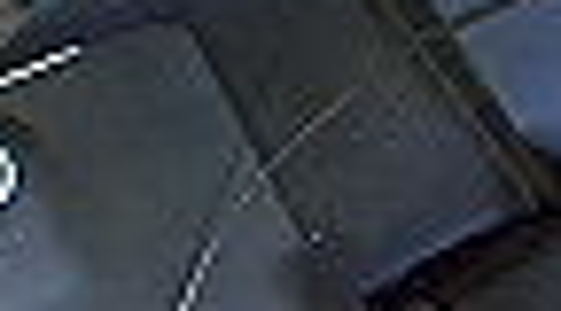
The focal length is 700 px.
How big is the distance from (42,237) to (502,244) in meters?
0.293

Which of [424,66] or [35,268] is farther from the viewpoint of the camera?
[424,66]

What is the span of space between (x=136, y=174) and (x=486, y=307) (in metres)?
0.223

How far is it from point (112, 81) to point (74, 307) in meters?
0.149

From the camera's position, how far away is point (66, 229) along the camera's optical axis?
16.71 inches

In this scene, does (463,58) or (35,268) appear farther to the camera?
(463,58)

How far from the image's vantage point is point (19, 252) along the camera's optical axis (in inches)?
16.24

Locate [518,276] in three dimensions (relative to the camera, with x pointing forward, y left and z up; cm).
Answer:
(41.4, -13.5, -6.8)

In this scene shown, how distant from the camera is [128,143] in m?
0.453

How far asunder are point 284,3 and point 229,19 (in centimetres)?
5.1

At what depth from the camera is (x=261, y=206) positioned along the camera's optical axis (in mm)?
462

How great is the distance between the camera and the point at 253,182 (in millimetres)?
466

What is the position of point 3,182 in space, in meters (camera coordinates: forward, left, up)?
(0.414, 0.167, -0.016)

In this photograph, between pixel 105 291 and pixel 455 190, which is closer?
pixel 105 291

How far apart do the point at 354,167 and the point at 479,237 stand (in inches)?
4.02

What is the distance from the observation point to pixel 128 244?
0.431m

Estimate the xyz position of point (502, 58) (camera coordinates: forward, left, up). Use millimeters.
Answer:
(555, -174, 77)

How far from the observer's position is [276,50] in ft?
1.814

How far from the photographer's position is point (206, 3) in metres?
0.792

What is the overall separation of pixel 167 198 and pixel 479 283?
0.195 meters

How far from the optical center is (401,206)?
0.518 metres
